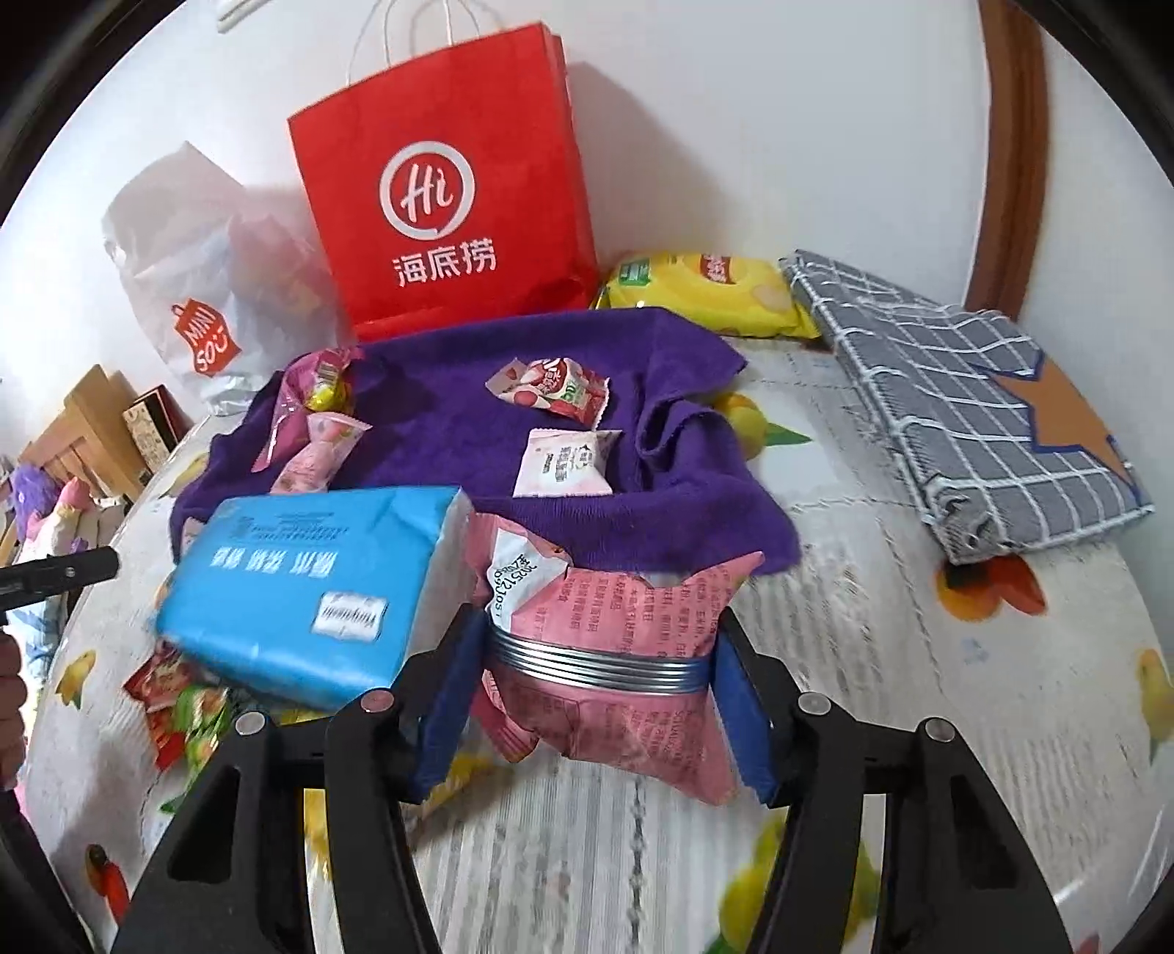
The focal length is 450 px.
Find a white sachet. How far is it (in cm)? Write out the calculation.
Location: (566, 463)
Edges: (521, 463), (605, 464)
Span in the image = sqrt((605 - 521)^2 + (464 - 463)^2) = 84 px
Actual span ≈ 4.4 cm
Depth = focal length * actual span / span in the image = 450 * 4.4 / 84 = 23.6 cm
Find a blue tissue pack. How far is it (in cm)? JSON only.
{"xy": [309, 588], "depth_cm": 13.3}
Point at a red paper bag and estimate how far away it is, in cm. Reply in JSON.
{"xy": [441, 184], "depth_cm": 26.5}
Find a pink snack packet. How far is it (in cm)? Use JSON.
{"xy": [624, 646], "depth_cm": 9.3}
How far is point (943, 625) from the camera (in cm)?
15.0
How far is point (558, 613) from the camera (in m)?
0.099
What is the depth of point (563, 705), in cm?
9.4
